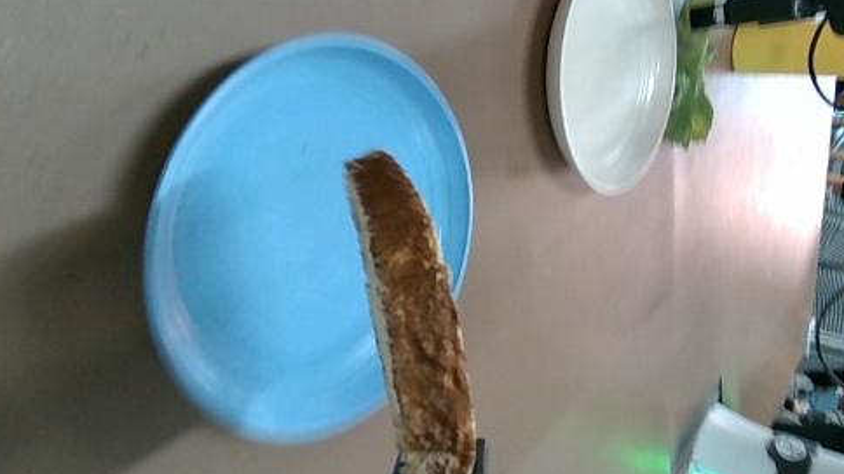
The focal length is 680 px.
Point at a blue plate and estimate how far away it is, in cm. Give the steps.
Location: (255, 272)
Endpoints: (194, 399), (418, 67)
Span in the image = sqrt((418 - 194)**2 + (399 - 67)**2) = 400 px
Actual span ~ 20.1 cm
Distance = focal length * actual span / span in the image = 680 * 20.1 / 400 = 34.2 cm
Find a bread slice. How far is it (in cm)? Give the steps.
Location: (414, 307)
Endpoints: (375, 327), (456, 312)
Span in the image = sqrt((456 - 375)**2 + (327 - 312)**2) = 82 px
Actual span ~ 1.6 cm
Distance = focal length * actual span / span in the image = 680 * 1.6 / 82 = 13.3 cm
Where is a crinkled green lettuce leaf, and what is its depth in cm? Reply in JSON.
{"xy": [693, 110], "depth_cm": 73.0}
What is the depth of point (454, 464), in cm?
13.2
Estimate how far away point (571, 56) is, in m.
0.53
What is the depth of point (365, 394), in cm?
37.9
